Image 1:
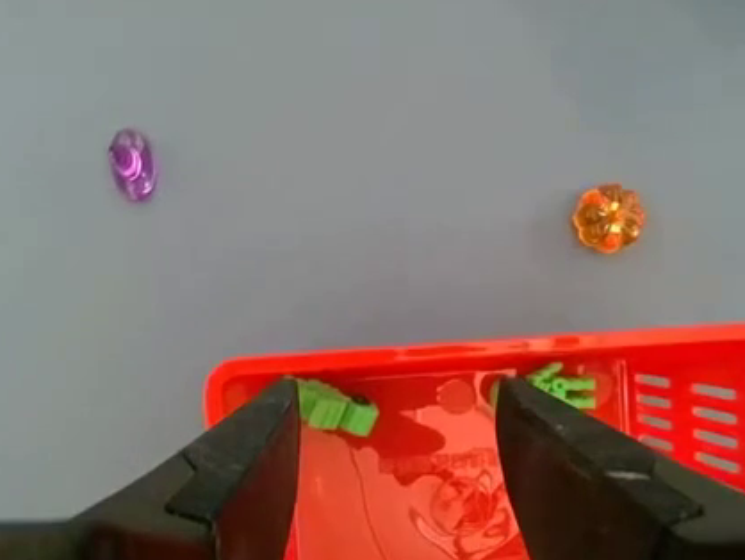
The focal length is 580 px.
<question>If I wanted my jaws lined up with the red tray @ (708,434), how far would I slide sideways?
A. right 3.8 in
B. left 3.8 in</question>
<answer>A</answer>
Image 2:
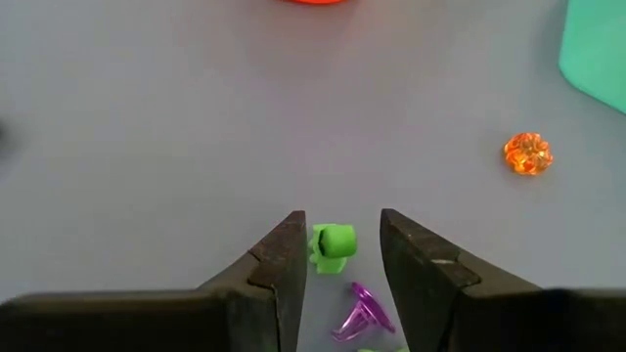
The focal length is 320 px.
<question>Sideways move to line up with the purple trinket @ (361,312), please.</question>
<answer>right 0.4 in</answer>
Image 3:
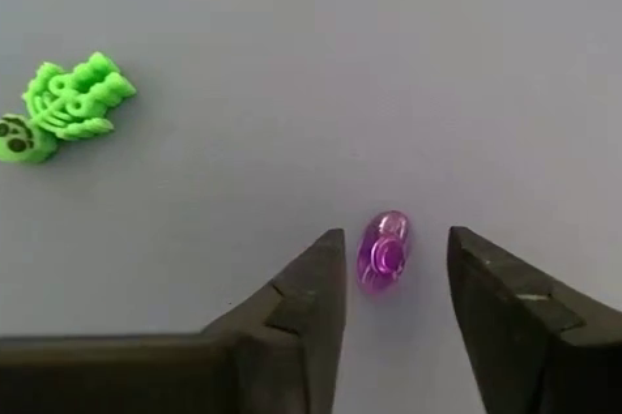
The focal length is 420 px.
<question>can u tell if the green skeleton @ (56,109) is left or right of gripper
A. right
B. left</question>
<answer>B</answer>
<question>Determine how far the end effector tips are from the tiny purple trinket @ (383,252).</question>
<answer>0.4 in</answer>
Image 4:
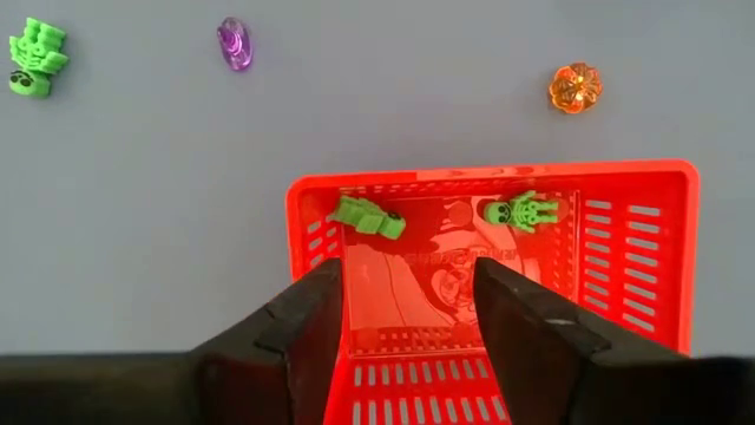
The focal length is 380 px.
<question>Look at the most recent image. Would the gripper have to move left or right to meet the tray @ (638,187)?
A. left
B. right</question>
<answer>B</answer>
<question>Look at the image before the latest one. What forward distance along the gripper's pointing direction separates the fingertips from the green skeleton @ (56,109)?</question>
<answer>0.3 in</answer>
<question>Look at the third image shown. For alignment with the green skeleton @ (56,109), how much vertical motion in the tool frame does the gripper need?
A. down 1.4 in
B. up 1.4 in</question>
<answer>B</answer>
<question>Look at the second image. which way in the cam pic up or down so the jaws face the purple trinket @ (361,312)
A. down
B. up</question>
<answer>A</answer>
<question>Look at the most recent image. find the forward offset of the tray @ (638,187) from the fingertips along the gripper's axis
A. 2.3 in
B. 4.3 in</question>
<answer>A</answer>
